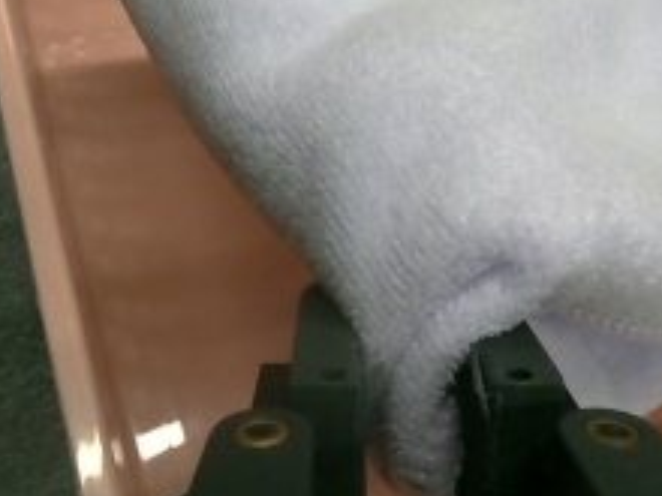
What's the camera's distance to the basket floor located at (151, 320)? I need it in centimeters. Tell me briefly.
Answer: The basket floor located at (151, 320) appears at a camera distance of 20.3 cm.
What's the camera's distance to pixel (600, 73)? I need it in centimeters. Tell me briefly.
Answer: Pixel (600, 73) appears at a camera distance of 11.3 cm.
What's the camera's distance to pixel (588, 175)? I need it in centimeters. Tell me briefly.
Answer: Pixel (588, 175) appears at a camera distance of 9.1 cm.
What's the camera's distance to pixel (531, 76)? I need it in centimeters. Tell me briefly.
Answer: Pixel (531, 76) appears at a camera distance of 10.0 cm.
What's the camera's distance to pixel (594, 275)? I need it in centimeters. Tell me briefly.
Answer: Pixel (594, 275) appears at a camera distance of 9.0 cm.
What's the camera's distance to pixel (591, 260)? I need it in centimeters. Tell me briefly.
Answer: Pixel (591, 260) appears at a camera distance of 8.8 cm.
